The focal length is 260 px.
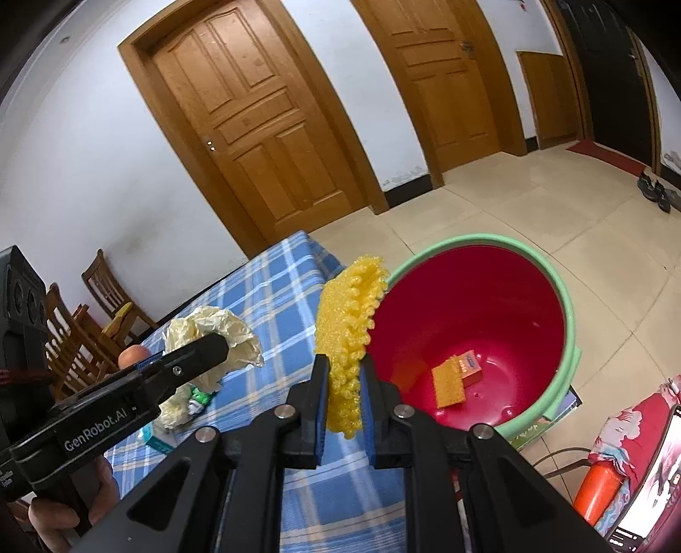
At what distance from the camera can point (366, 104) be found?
1216 mm

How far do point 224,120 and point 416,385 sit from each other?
180.2 centimetres

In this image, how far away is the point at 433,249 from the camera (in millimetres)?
317

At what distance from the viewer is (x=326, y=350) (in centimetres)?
12.5

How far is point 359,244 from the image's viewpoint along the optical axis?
150.0 centimetres

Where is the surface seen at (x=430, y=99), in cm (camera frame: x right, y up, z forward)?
(63.4, 139.2, 138.3)

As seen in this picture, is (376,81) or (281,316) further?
(376,81)

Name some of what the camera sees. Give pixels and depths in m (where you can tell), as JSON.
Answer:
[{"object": "small orange box", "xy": [468, 366], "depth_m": 0.393}, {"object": "yellow foam fruit net", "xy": [347, 323]}]

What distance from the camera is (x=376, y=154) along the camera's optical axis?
1.417m

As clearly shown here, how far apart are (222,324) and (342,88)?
5.075 feet

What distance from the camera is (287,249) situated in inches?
18.17

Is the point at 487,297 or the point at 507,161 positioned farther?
the point at 507,161

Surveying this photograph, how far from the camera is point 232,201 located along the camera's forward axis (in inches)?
61.13

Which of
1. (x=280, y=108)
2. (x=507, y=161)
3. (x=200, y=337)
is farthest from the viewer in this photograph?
(x=507, y=161)

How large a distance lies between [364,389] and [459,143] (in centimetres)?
213.6

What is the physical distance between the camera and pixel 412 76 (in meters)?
1.264

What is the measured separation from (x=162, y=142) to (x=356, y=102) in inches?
46.26

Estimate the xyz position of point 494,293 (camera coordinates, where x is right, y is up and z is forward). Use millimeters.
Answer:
(215, 4, 323)
